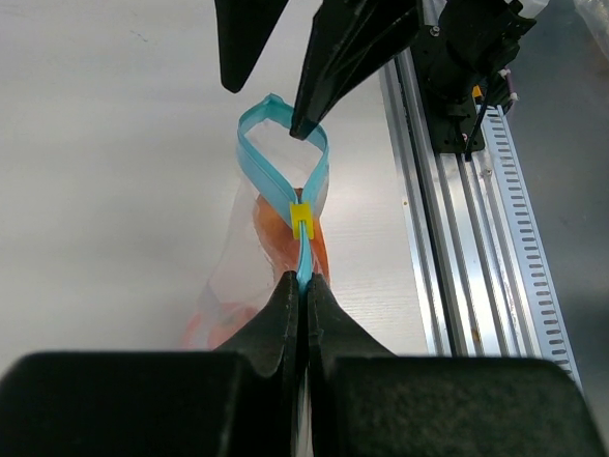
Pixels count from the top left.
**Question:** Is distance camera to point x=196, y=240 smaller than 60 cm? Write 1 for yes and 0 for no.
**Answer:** 1

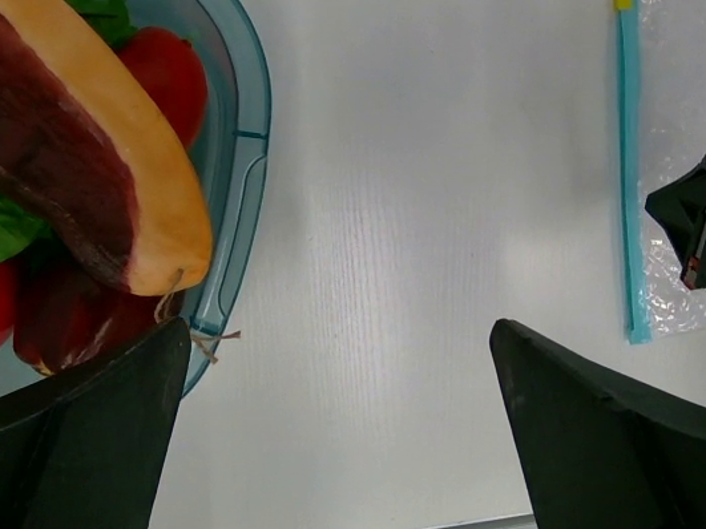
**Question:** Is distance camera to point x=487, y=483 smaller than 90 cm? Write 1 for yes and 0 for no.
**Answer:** 1

